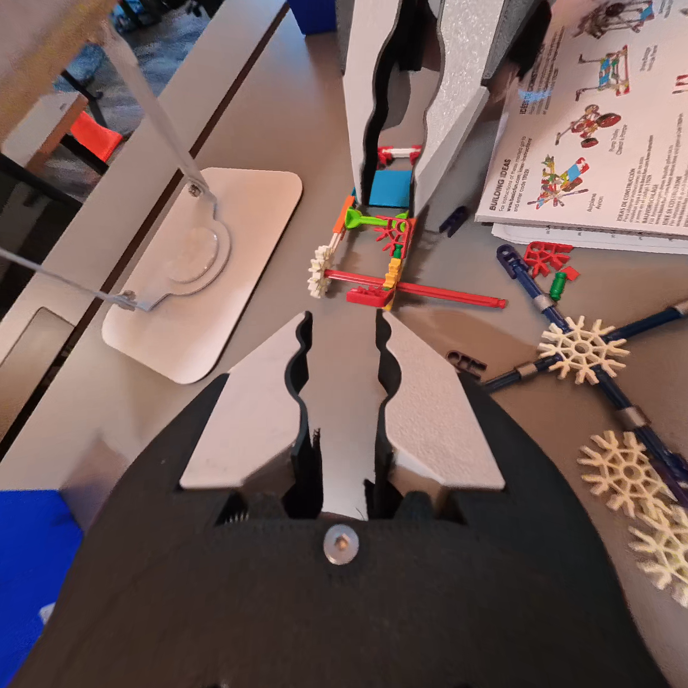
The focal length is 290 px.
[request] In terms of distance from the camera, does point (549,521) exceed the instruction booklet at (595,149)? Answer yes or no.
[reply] no
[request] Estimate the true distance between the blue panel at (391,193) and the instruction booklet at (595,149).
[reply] About 12.9 centimeters, straight-line.
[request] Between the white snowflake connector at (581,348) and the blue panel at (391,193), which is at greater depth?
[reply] The blue panel is deeper.
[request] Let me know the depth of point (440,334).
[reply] 19.1 centimeters or so.
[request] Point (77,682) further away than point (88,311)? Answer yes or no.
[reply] no
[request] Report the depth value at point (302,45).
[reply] About 36.2 centimeters.
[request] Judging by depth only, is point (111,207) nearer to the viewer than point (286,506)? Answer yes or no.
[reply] no
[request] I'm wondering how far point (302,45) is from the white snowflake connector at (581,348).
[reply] Estimated: 46.4 centimeters.
